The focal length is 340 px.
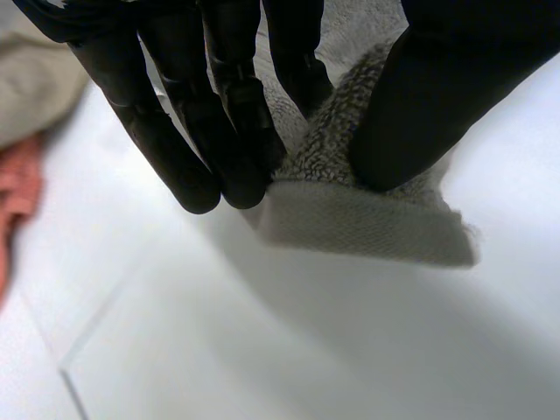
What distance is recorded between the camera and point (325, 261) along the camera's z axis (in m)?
0.179

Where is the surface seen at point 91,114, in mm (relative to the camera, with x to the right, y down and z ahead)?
(-181, -94, 326)

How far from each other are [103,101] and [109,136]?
48mm

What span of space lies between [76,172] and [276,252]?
0.220m

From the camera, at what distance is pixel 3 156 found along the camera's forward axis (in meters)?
0.318

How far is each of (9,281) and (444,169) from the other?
338mm

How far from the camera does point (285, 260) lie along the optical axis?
18.9cm

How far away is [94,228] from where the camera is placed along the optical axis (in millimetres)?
266

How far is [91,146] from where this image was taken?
0.309m

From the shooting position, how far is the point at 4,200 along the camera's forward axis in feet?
1.016

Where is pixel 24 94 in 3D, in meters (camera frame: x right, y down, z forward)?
(-0.229, -0.106, 0.304)

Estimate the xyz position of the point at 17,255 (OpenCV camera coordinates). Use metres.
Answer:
(-0.228, 0.037, 0.295)

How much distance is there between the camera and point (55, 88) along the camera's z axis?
13.33 inches

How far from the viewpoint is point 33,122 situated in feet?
1.022

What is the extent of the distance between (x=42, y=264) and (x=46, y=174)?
93 mm

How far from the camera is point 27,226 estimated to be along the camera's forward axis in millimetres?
303
